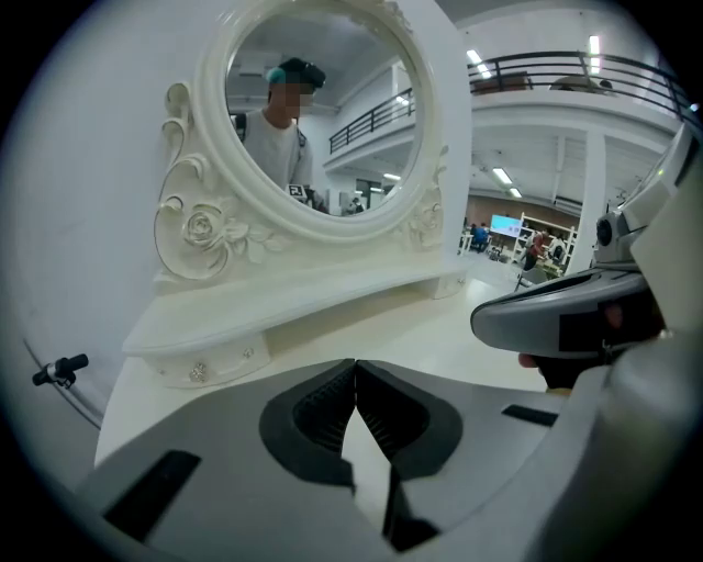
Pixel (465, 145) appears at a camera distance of 499 millimeters.
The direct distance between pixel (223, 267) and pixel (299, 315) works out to 157 millimeters.
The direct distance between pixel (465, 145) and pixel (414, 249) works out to 552 millimeters.
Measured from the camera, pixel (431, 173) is 377 millimeters away.
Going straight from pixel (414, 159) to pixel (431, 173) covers 58 millimeters.
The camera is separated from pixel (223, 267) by 225 millimeters.
